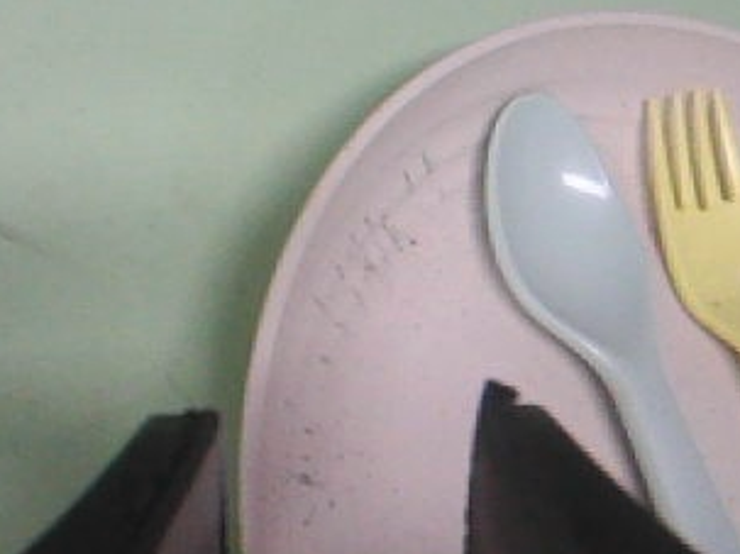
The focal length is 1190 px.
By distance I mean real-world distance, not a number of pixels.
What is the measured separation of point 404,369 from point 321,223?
0.037 metres

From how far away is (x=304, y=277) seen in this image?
190mm

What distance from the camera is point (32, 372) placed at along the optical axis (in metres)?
0.194

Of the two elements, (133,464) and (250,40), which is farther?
(250,40)

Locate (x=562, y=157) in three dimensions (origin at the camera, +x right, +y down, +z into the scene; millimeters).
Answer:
(38, -24, 236)

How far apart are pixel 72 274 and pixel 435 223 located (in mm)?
68

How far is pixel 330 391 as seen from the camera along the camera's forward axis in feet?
0.674

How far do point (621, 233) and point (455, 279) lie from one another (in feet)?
0.122

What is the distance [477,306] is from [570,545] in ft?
0.445

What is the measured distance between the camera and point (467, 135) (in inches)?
8.98

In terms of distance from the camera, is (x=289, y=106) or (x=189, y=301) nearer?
(x=189, y=301)

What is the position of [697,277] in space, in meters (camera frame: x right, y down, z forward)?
(0.068, 0.000, 0.251)

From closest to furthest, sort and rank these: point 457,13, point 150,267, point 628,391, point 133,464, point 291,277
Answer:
point 133,464 → point 291,277 → point 150,267 → point 628,391 → point 457,13

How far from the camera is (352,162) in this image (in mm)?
199

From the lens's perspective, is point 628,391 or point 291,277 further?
point 628,391

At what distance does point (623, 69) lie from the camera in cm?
24.7

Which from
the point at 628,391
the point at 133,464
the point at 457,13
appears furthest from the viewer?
the point at 457,13

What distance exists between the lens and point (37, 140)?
207 millimetres

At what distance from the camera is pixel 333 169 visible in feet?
0.648

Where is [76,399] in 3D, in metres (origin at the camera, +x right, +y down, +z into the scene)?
(-0.048, 0.020, 0.195)

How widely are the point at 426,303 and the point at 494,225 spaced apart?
0.067 ft

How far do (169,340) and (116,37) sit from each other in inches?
2.31

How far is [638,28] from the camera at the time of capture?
24.2cm
